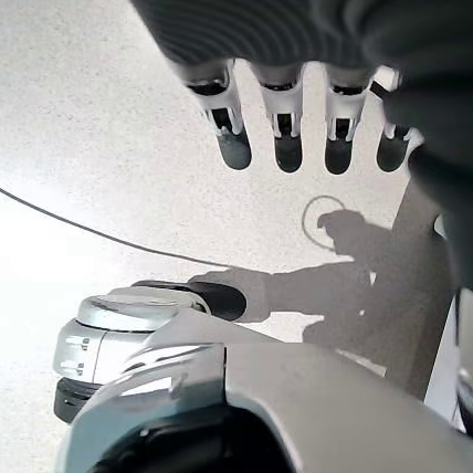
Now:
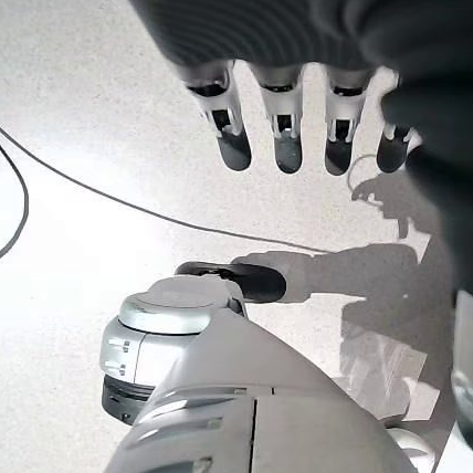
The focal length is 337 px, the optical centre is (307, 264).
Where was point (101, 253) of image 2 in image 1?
[44, 272]
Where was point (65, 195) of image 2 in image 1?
[7, 210]
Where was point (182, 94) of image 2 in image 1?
[141, 112]
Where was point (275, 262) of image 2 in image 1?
[234, 280]
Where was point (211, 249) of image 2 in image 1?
[166, 269]
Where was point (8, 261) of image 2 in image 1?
out of view
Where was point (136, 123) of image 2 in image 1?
[89, 139]
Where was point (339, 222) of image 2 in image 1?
[298, 240]
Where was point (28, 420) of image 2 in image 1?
out of view
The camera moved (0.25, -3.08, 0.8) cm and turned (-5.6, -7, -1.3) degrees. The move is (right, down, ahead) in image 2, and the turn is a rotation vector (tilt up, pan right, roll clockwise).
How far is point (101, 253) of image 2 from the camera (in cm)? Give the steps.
In image 1: (44, 272)
Lens distortion: too large to triangulate
Depth by eye: about 53.2 cm
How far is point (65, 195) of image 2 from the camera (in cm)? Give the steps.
In image 1: (7, 210)
Lens distortion: too large to triangulate
Depth by eye: about 51.8 cm
